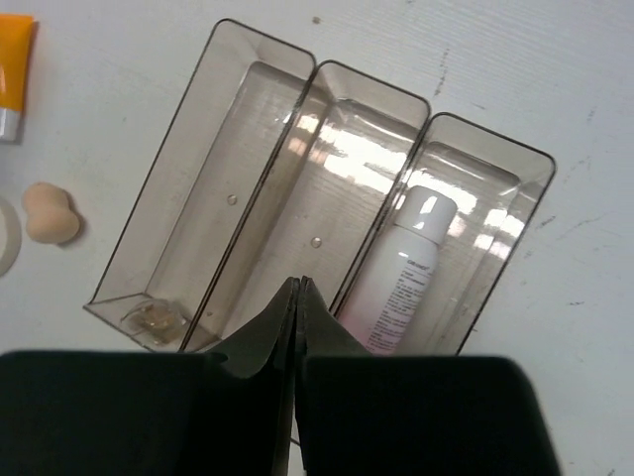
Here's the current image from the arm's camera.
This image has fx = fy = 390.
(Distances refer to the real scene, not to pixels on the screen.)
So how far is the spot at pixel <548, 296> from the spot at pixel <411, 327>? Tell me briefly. Estimated: 3.9 in.
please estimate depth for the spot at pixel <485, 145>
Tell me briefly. The camera is 9.9 in from the spot at pixel <485, 145>.
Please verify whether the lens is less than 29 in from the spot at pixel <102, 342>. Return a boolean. True
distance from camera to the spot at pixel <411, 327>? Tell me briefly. Approximately 11.5 in.
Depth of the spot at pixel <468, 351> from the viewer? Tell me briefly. Around 11.2 in.
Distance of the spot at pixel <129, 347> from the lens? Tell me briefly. Roughly 13.5 in from the viewpoint.
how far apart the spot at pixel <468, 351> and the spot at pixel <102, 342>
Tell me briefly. My estimate is 12.3 in.
